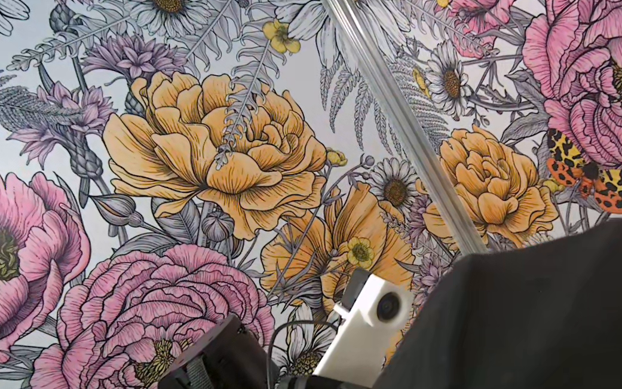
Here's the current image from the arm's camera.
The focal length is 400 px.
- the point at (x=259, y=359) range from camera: 12 in
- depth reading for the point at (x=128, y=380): 27 in
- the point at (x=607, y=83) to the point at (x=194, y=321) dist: 27 in
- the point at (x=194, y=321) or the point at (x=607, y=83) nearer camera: the point at (x=607, y=83)
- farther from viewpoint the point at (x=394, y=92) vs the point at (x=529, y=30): the point at (x=394, y=92)
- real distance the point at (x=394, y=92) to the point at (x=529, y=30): 13 in
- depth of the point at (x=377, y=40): 31 in
